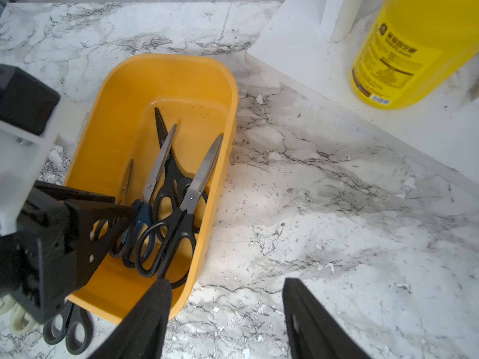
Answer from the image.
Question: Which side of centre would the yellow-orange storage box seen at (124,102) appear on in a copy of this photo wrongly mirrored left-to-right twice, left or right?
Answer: left

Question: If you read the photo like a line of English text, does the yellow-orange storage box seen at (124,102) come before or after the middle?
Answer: before

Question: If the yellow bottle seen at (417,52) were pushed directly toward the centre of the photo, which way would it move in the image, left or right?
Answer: left

